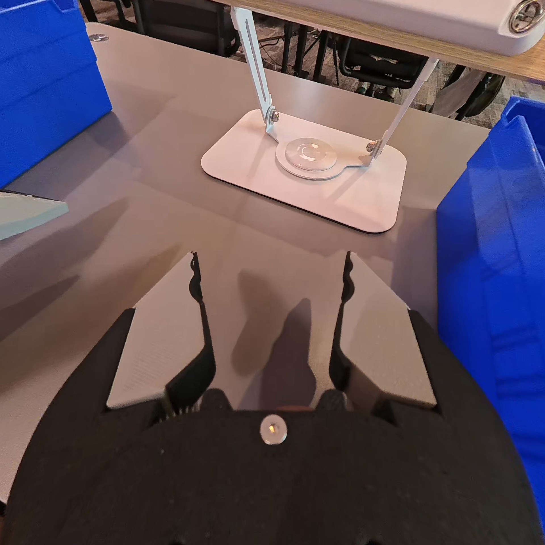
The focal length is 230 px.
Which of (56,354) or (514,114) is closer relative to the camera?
(56,354)

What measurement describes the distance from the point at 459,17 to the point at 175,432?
192 millimetres

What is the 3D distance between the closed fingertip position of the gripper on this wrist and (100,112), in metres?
0.319

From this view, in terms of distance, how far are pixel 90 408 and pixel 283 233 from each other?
18.9 cm

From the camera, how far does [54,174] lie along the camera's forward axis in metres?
0.238

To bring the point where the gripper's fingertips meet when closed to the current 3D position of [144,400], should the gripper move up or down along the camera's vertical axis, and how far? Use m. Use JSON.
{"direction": "down", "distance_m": 0.047}

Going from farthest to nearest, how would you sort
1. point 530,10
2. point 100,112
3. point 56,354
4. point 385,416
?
point 100,112, point 56,354, point 530,10, point 385,416

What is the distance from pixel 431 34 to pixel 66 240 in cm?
28.9

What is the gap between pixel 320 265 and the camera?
0.678 ft

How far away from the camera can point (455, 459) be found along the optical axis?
0.160 ft

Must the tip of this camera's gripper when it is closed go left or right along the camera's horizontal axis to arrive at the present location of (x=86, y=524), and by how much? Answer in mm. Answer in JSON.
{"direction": "left", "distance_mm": 30}

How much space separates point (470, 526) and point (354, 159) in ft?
1.025

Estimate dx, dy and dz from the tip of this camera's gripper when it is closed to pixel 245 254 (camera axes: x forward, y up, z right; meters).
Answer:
(0.054, 0.002, -0.024)

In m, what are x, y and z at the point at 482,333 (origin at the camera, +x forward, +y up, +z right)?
(0.135, -0.036, 0.124)

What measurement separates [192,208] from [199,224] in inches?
0.88

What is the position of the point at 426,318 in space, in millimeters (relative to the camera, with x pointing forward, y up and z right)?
(188, -38, 126)

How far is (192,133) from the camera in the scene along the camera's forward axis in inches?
11.60

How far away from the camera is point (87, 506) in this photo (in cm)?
4.0

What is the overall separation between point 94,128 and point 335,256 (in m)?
0.330

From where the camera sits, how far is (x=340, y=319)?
87 millimetres

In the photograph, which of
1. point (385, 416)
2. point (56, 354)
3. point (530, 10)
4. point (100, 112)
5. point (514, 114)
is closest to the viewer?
point (385, 416)

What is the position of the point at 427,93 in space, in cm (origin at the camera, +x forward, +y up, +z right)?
(229.2, 179.7, 155.8)

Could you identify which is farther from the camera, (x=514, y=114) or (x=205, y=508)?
(x=514, y=114)

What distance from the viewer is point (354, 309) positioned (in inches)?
3.46

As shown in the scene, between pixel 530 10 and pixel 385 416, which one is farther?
pixel 530 10

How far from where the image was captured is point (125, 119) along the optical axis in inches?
11.73

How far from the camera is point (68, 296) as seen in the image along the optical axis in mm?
174
